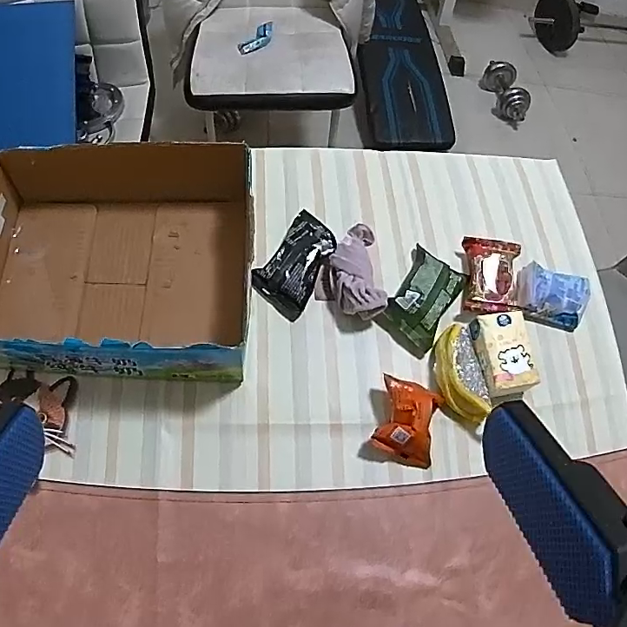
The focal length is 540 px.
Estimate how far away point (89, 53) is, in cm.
120.6
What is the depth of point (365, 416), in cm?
56.9
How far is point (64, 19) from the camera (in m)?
1.05
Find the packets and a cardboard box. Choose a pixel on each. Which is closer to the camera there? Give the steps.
Packets: at (420, 306), depth ≈ 59.9 cm
Cardboard box: at (103, 258), depth ≈ 66.1 cm
Compare the depths: 59.9 < 66.1
Answer: packets
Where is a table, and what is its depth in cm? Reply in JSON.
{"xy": [173, 544], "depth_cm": 48.9}
